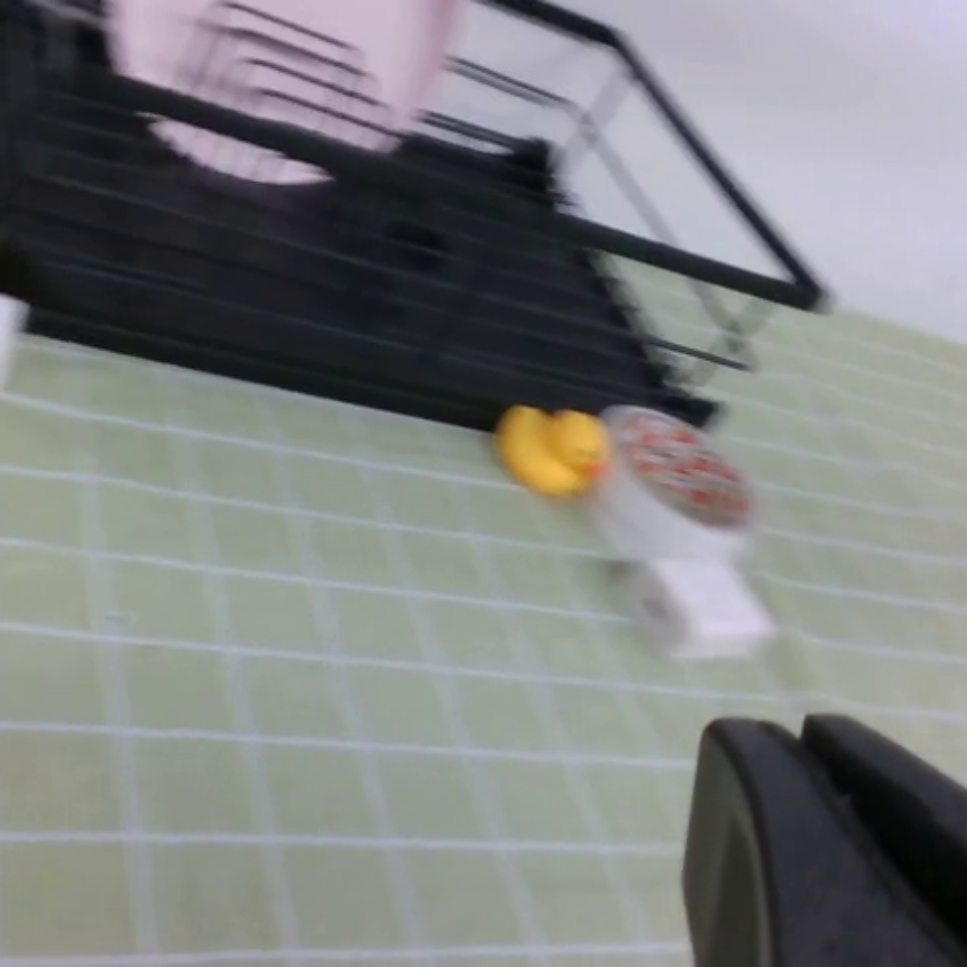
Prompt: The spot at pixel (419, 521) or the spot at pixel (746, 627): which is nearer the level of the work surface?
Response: The spot at pixel (419, 521).

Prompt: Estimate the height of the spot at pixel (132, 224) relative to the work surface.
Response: Approx. 2.2 cm.

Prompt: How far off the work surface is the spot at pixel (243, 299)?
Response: Approx. 2.1 cm.

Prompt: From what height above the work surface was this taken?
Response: Approx. 34.4 cm.

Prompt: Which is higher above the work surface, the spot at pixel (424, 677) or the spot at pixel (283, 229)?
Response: The spot at pixel (283, 229).

